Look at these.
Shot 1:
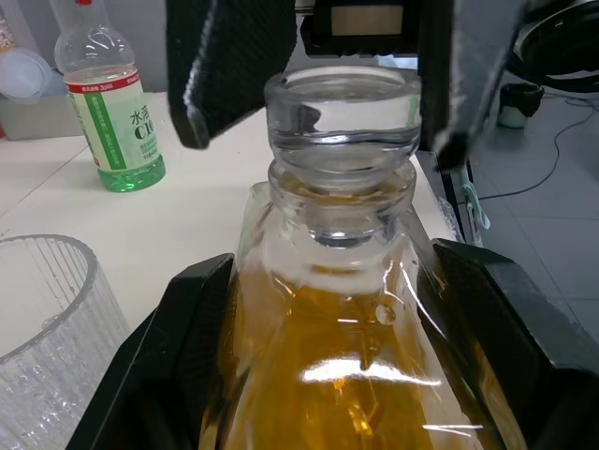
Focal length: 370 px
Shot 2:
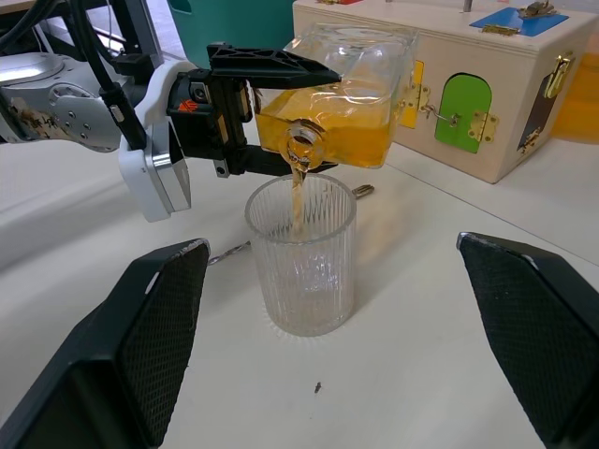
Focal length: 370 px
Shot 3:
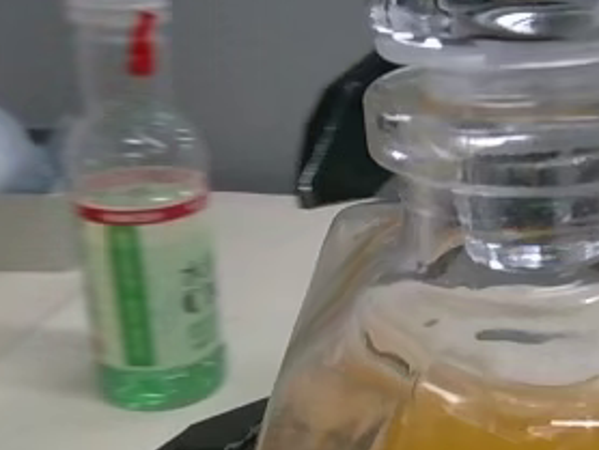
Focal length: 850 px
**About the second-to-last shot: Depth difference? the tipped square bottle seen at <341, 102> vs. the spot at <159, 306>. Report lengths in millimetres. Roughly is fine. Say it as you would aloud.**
One hundred forty-seven millimetres

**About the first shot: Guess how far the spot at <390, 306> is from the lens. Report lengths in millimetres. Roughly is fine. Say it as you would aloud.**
Seventy-eight millimetres

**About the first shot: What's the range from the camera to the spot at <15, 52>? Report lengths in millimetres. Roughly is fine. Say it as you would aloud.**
Four hundred twenty-nine millimetres

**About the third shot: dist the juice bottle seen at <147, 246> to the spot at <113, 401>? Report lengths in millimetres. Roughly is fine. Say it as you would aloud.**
Eighty-two millimetres

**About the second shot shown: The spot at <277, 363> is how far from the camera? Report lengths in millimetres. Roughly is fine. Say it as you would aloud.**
Two hundred forty-three millimetres

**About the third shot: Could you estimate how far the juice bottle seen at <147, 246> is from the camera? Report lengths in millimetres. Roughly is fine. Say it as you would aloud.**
Four hundred millimetres

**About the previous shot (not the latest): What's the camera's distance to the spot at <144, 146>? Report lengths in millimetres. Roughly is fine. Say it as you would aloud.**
One hundred ninety-one millimetres

